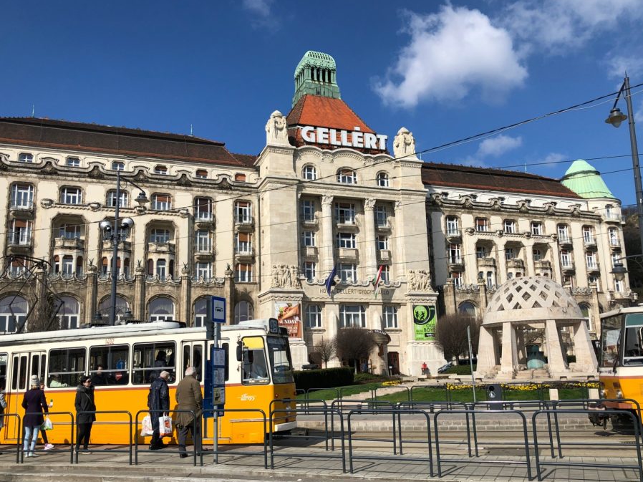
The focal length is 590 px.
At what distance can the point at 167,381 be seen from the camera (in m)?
16.0

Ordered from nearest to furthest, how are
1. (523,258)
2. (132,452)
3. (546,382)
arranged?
(132,452) < (546,382) < (523,258)

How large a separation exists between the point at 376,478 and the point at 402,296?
1988 inches

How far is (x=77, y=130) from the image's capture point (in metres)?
61.1

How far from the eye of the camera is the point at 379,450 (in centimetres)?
1453

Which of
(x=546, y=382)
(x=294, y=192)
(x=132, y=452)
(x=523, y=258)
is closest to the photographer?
(x=132, y=452)

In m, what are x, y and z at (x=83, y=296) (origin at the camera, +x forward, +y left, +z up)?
(52.03, 20.95, -4.85)

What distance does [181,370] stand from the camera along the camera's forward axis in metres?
16.6

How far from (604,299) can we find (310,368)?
41402 mm

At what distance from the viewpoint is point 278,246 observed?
57.1 m

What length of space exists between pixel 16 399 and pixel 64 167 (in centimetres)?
4198

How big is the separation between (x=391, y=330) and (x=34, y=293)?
3284 centimetres

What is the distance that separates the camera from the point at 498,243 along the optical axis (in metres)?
69.5

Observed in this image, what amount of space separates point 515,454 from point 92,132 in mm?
58410

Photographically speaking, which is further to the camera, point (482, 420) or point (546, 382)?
point (546, 382)

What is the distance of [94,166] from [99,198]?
312 centimetres

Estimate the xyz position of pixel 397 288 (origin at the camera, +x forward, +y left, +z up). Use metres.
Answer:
(60.35, -7.78, -4.89)

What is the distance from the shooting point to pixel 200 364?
658 inches

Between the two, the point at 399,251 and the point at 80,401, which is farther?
the point at 399,251

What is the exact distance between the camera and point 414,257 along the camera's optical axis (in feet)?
203

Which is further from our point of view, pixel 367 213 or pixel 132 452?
pixel 367 213

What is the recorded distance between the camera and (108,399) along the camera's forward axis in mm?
17004

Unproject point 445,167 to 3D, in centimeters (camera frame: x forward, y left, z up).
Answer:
(7623, -1596, 937)
